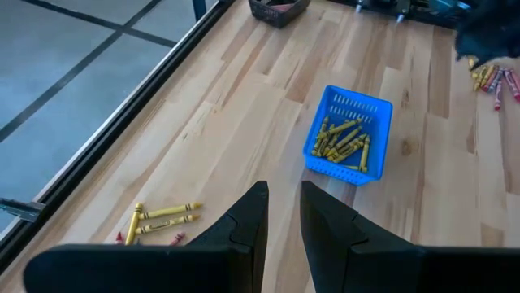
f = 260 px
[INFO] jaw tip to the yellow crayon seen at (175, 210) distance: 317 mm.
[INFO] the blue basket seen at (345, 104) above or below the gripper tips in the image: Above.
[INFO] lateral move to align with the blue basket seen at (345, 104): 137 mm right.
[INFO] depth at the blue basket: 465 mm.
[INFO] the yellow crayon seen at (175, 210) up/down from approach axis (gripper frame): 162 mm down.
